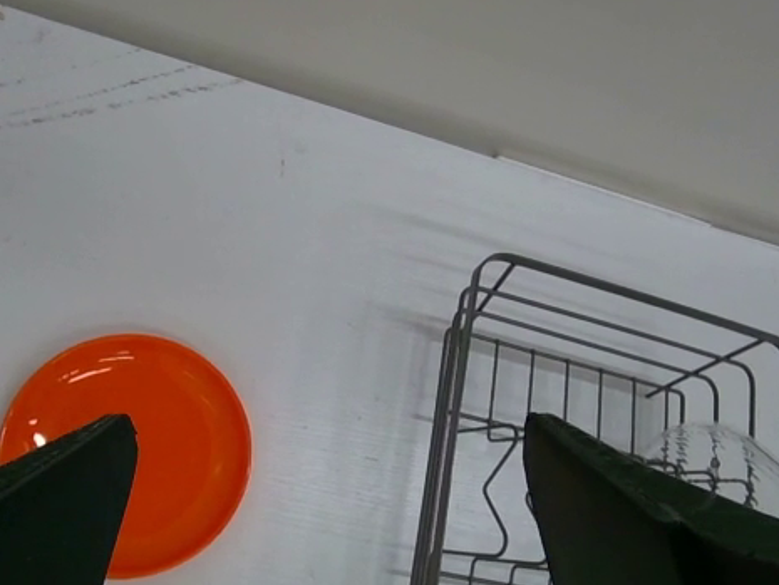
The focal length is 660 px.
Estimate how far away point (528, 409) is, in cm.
50.8
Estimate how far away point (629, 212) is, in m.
0.586
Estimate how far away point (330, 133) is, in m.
0.523
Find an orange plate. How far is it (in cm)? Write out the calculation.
Location: (195, 440)
Edges: (52, 358), (220, 531)
Apparent size = sqrt((220 - 52)**2 + (531 - 358)**2) = 241 px
True size ~ 15.4 cm
Distance from the camera = focal length * true size / apparent size = 660 * 15.4 / 241 = 42.2 cm
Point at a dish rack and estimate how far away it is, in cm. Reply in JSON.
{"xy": [582, 347], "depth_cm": 53.6}
